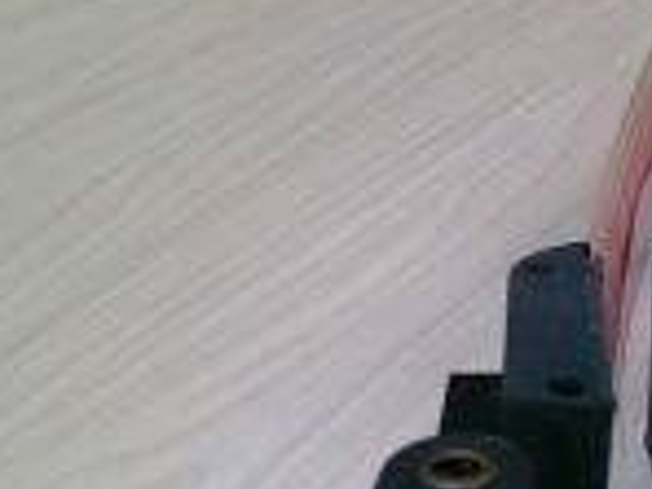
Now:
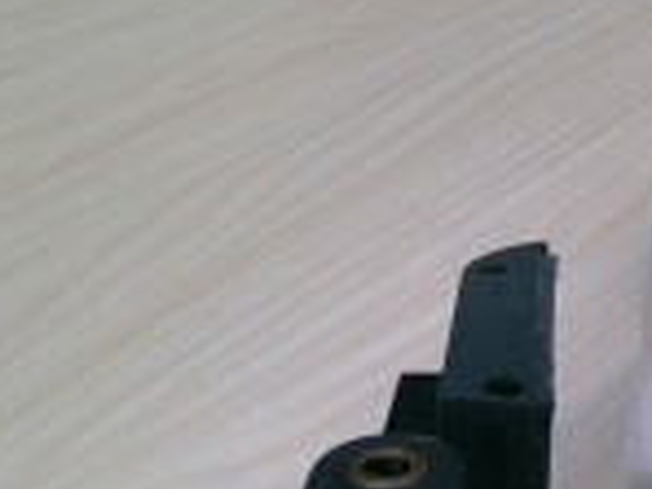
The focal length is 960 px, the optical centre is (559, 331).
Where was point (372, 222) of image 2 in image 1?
[282, 205]
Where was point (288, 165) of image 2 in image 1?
[200, 151]
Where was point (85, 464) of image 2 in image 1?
out of view
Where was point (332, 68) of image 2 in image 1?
[246, 51]
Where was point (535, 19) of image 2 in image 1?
out of view
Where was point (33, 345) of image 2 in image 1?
out of view
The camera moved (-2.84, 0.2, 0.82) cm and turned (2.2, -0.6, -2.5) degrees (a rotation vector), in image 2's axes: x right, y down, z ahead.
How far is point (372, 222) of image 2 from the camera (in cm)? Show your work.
Match in image 1: (282, 205)
Lens distortion: small
Corrected for the turn = (282, 205) rotated by (-2.2, 0.6, 2.5) degrees = (299, 231)
Shift in x = 299 − 372 = -73 px
Pixels from centre = 299 − 559 = -260 px
Depth = (focal length × move right − pixels from centre × move ahead) / shift = (960 × (-2.84) − (-260) × 0.82) / (-73) = (-2726.4 − (-213.2)) / (-73) = -2513.2 / (-73) = 34.4 cm
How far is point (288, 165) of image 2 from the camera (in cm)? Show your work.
Match in image 1: (200, 151)
Lens distortion: small
Corrected for the turn = (200, 151) rotated by (-2.2, 0.6, 2.5) degrees = (221, 174)
Shift in x = 221 − 288 = -67 px
Pixels from centre = 221 − 559 = -338 px
Depth = (focal length × move right − pixels from centre × move ahead) / shift = (960 × (-2.84) − (-338) × 0.82) / (-67) = (-2726.4 − (-277.16)) / (-67) = -2449.24 / (-67) = 36.6 cm
